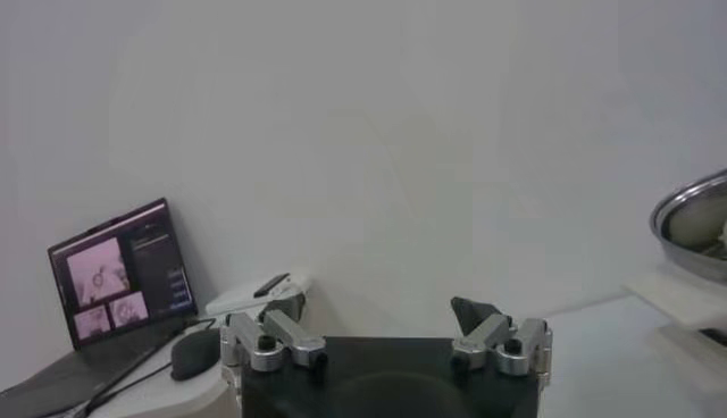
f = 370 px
Please compare the point at (624, 131) and the point at (195, 150) and say which is nearer to the camera. Reply in plain English.
=> Should be the point at (624, 131).
How far apart are the point at (122, 174) and the point at (501, 34) in real space, point to point? Roughly is fine. Reply in plain English.
=> approx 80 cm
At what distance from the camera does the point at (82, 142) appear? Roughly is fine. Reply in plain English.
=> Estimated at 81 cm.
